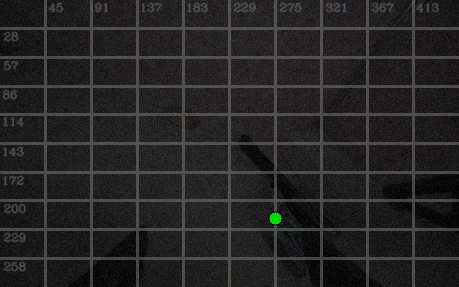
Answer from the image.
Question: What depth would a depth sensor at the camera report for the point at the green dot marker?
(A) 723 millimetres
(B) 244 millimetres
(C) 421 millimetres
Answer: B

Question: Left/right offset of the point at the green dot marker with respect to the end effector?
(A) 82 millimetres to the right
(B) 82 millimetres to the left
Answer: A

